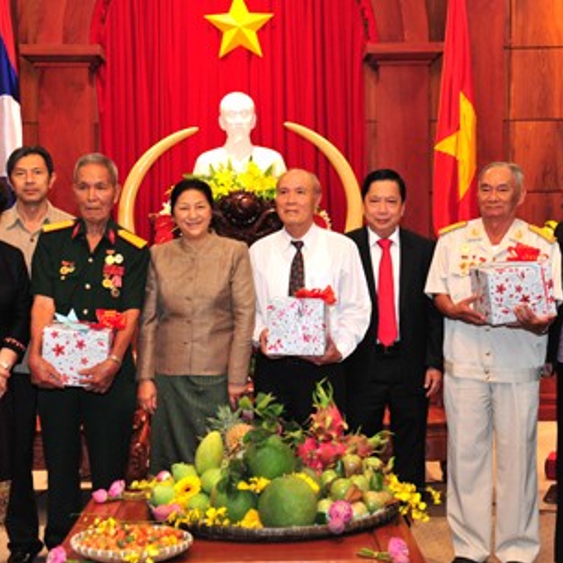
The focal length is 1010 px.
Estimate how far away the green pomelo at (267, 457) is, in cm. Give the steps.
Endpoints: (244, 458), (296, 458)
Real span ≈ 12.5 cm
Span in the image = 296 − 244 = 52 px
Distance from the camera = focal length × real span / span in the image = 1010 × 12.5 / 52 = 242.8 cm
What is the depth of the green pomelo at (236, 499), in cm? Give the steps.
Endpoints: (217, 484), (247, 512)
Real span ≈ 9.7 cm
Span in the image = √((247 − 217)² + (512 − 484)²) = 41 px
Distance from the camera = focal length × real span / span in the image = 1010 × 9.7 / 41 = 239.0 cm
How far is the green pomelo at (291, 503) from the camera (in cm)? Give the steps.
Endpoints: (257, 501), (318, 500)
Real span ≈ 13.8 cm
Span in the image = √((318 − 257)² + (501 − 500)²) = 61 px
Distance from the camera = focal length × real span / span in the image = 1010 × 13.8 / 61 = 228.5 cm
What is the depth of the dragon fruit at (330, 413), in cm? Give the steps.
Endpoints: (318, 382), (339, 438)
Real span ≈ 15.9 cm
Span in the image = √((339 − 318)² + (438 − 382)²) = 60 px
Distance from the camera = focal length × real span / span in the image = 1010 × 15.9 / 60 = 267.6 cm
